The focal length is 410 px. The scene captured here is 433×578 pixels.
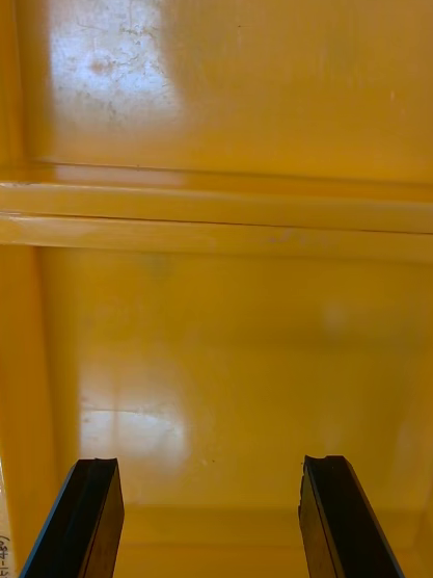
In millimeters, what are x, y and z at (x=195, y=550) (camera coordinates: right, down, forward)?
(-17, 215, 339)

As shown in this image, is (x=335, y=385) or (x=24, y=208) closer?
(x=24, y=208)

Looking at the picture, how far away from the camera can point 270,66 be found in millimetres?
229

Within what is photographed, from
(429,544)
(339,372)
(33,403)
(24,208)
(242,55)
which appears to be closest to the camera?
(24,208)

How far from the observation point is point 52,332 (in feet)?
0.915

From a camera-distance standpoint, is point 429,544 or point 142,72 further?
point 429,544

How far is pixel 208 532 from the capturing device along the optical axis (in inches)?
13.36

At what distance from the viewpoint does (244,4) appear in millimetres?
218

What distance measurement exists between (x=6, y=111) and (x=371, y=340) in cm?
27.1

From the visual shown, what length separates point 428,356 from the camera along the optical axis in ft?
0.957

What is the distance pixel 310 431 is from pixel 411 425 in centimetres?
7.7

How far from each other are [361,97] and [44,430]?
0.303m

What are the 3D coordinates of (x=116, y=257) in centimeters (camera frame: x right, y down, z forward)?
(-6.4, -2.1, 26.3)

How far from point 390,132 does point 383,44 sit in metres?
0.049

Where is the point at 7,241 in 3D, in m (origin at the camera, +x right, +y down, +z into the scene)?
(-0.102, -0.023, 0.198)

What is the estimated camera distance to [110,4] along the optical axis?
21.7 cm

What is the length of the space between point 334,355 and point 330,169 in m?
0.127

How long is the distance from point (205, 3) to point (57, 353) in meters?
0.237

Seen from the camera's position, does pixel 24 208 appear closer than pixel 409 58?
Yes

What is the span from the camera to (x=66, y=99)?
232mm

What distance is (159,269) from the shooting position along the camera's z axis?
0.872 ft

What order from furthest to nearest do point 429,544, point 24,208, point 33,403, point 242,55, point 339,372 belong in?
point 429,544 > point 339,372 > point 33,403 > point 242,55 > point 24,208

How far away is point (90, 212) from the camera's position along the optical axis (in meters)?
0.192
